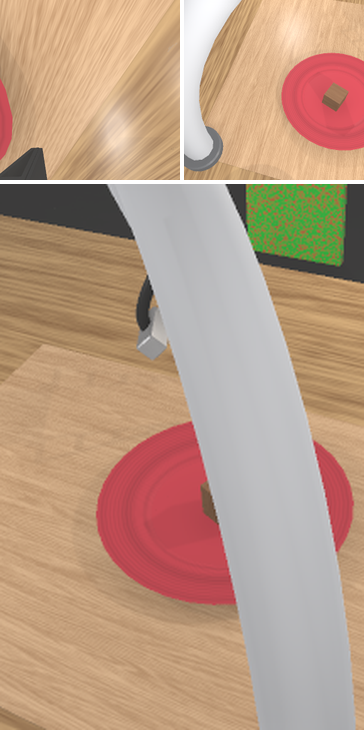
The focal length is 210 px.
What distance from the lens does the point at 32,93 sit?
0.12 meters

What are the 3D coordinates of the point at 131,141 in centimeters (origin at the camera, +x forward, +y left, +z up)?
(15.9, -3.2, -4.0)

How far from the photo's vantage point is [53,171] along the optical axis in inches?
7.59

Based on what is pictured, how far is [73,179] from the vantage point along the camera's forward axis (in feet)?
0.68

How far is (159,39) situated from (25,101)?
0.274 feet

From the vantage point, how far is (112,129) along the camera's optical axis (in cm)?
14.8

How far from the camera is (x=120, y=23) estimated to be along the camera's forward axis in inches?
3.58

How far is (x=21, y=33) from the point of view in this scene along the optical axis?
3.75 inches

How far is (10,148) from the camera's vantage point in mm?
164

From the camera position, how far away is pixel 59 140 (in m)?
0.16

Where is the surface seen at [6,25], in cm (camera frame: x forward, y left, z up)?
(9.3, 3.7, 2.8)

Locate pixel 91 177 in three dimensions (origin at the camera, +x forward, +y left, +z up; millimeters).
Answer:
(203, -2, -86)

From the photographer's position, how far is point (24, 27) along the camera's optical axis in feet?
0.31
